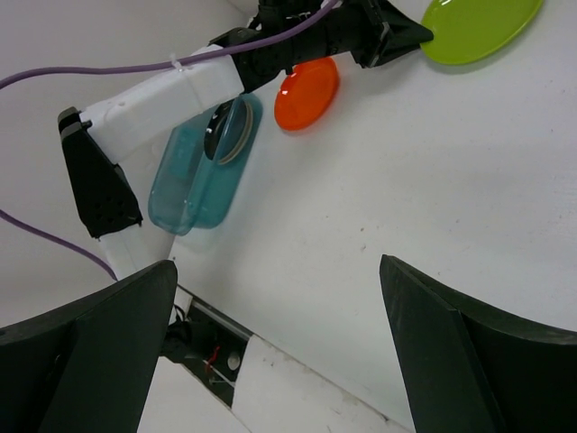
Measured in 3D, the distance from the spot at (189, 418) to the spot at (156, 397) is 13.7 cm.
Between the spot at (470, 350) and the spot at (156, 397), the lens is nearest to the spot at (470, 350).
The depth of the spot at (195, 73) is 39.7 cm.
